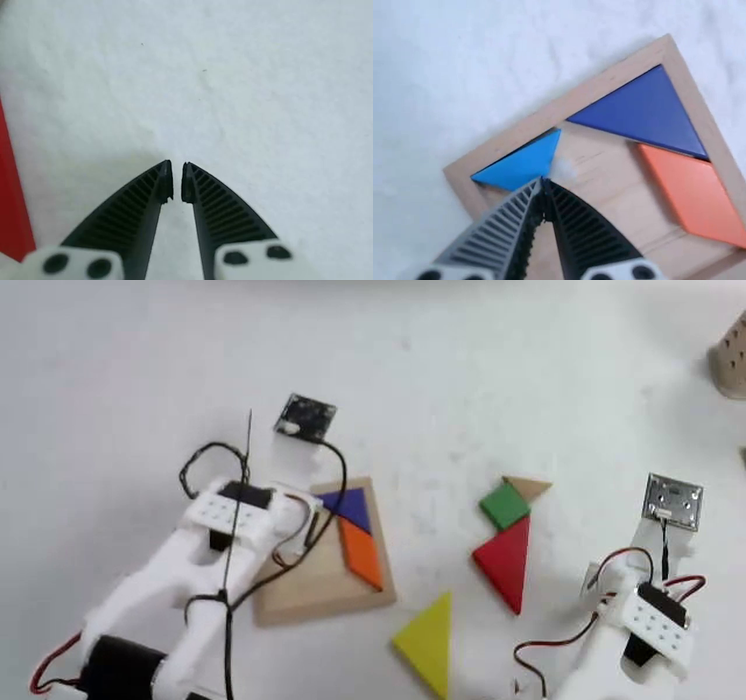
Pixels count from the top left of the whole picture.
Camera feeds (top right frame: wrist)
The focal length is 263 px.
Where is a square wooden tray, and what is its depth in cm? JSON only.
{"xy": [606, 81], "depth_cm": 11.4}
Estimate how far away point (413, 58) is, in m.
0.124
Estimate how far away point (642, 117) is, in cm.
11.4
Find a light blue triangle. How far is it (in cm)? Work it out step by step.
Location: (522, 164)
Edge pixels: (514, 151), (530, 180)
Span in the image = sqrt((530 - 514)**2 + (180 - 151)**2) = 33 px
Physical span ~ 1.5 cm
Depth = focal length * physical span / span in the image = 263 * 1.5 / 33 = 12.0 cm
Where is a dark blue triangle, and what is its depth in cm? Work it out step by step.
Location: (641, 113)
Edge pixels: (637, 140), (658, 65)
Span in the image = sqrt((658 - 637)**2 + (140 - 65)**2) = 78 px
Physical span ~ 3.3 cm
Depth = focal length * physical span / span in the image = 263 * 3.3 / 78 = 11.1 cm
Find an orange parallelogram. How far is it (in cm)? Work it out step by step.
Location: (694, 196)
Edge pixels: (671, 207), (720, 180)
Span in the image = sqrt((720 - 671)**2 + (207 - 180)**2) = 56 px
Physical span ~ 2.5 cm
Depth = focal length * physical span / span in the image = 263 * 2.5 / 56 = 11.7 cm
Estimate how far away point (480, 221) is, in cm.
9.6
